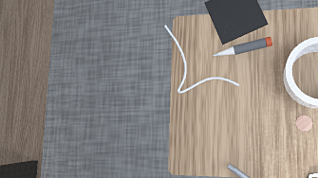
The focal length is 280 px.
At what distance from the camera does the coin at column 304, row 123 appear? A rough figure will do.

About 37 cm from the camera.

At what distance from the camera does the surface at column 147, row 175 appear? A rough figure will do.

About 45 cm from the camera.

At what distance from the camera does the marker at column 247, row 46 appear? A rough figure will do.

About 40 cm from the camera.

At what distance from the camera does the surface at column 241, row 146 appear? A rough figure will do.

About 40 cm from the camera.

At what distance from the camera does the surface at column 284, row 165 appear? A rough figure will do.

About 37 cm from the camera.

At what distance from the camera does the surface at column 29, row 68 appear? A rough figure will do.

About 176 cm from the camera.

